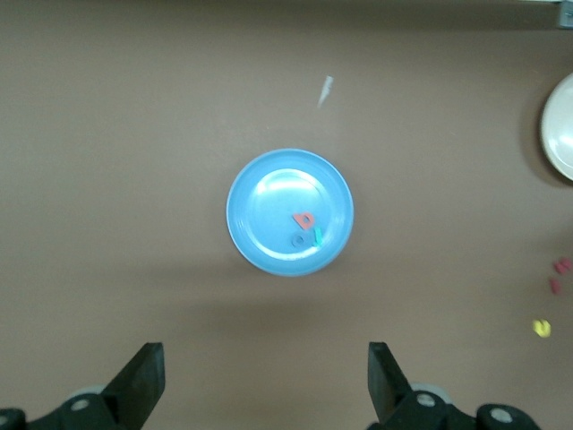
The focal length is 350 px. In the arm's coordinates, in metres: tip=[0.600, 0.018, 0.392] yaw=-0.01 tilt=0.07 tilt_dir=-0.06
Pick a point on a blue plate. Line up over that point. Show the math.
Blue plate: pixel (289, 202)
Spot straight below the gripper: (265, 235)
Gap right in the image ~ 0.038 m
Gap up in the image ~ 0.053 m
Image right, in the arm's axes = (cos(yaw), sin(yaw)) = (cos(-0.01), sin(-0.01)) = (1.000, -0.010)
Image up, in the arm's axes = (-sin(yaw), cos(yaw)) = (0.010, 1.000)
Move = gap right * image right + gap up * image up = 0.038 * (1.000, -0.010) + 0.053 * (0.010, 1.000) = (0.039, 0.053) m
New position = tip + move = (0.600, 0.018) + (0.039, 0.053) = (0.639, 0.071) m
Length of the move = sqrt(0.039**2 + 0.053**2) = 0.066 m
Already lined up (within 0.02 m)? 0.066 >= 0.02, so no
